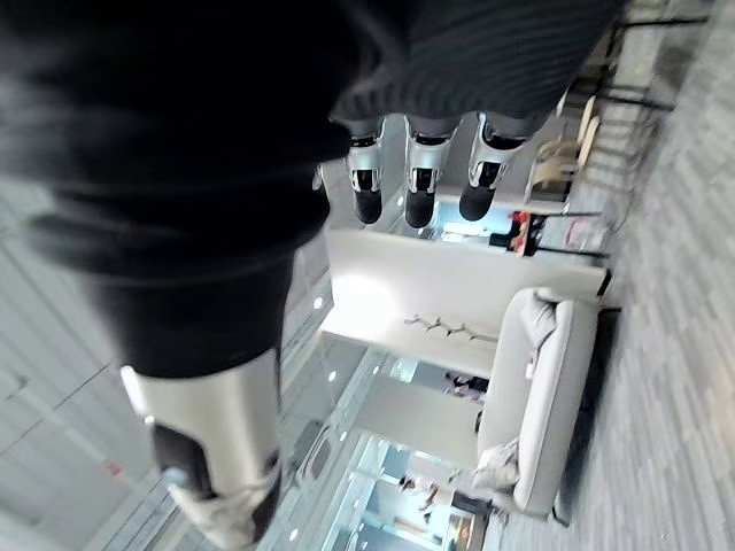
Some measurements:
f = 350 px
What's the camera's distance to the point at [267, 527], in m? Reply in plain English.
It's roughly 0.104 metres from the lens.
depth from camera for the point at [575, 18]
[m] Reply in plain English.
The point at [575, 18] sits about 0.063 metres away.
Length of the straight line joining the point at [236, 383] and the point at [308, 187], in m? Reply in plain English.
roughly 0.042 metres
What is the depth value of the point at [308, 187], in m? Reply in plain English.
Its depth is about 0.065 metres.
